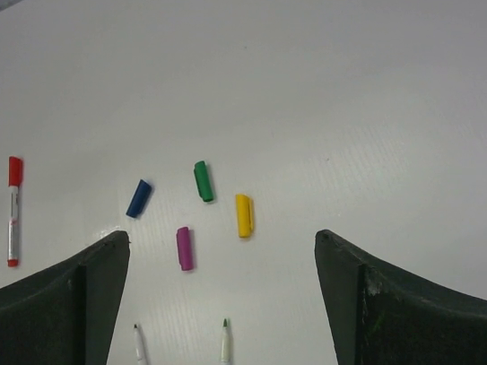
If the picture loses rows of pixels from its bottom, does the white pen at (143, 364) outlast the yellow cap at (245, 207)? no
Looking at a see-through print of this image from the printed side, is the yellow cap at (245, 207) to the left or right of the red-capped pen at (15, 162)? right
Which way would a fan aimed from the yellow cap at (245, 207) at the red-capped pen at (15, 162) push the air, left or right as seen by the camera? left
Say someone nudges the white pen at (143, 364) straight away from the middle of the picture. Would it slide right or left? left
